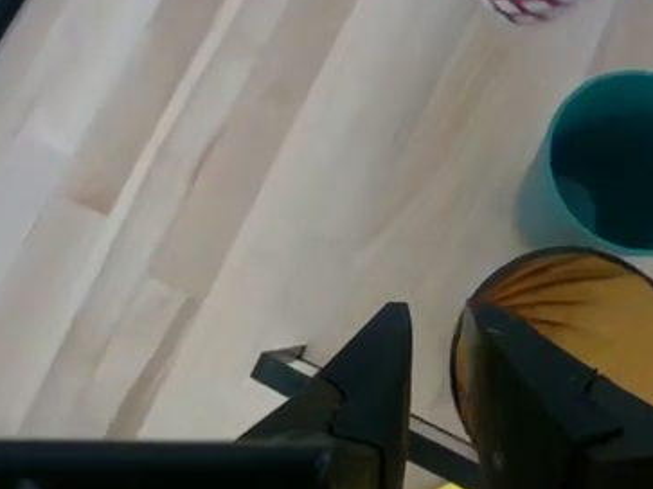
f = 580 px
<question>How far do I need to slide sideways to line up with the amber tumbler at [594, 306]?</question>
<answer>Best guess: 8.8 cm right.</answer>
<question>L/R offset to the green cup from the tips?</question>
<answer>Close to 14.2 cm right.</answer>
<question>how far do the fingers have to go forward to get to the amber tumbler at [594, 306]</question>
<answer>Something like 13.3 cm.</answer>
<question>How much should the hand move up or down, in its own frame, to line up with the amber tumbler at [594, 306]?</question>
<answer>Go 6.3 cm down.</answer>
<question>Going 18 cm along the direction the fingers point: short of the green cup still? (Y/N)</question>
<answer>Y</answer>
